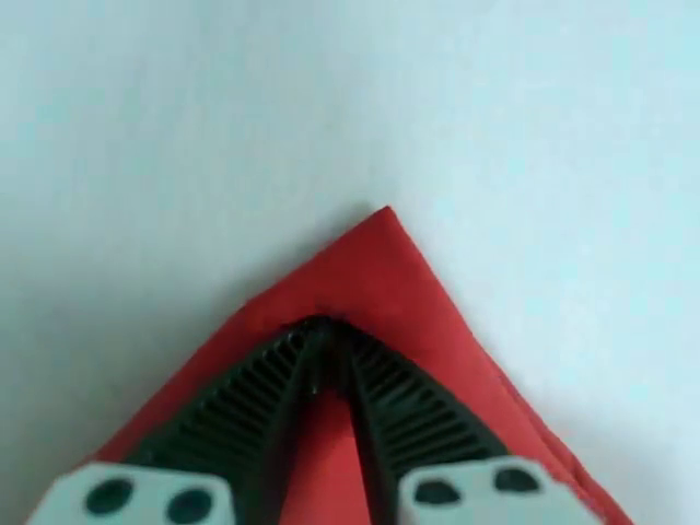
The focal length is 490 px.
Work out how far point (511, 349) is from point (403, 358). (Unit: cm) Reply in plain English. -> ~4.2 centimetres
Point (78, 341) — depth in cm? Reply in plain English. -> Point (78, 341) sits about 12.6 centimetres away.
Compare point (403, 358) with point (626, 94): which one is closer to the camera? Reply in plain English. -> Should be point (403, 358).
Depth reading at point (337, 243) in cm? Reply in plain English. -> I'd say 12.9 centimetres.
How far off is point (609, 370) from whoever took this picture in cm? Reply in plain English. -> The camera is 14.2 centimetres from point (609, 370).
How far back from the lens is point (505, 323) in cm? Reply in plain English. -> Looks like 13.8 centimetres.
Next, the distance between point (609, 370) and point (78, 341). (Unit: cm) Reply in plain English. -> approx 14.5 centimetres
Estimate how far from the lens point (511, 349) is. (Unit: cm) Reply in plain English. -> Close to 13.9 centimetres.
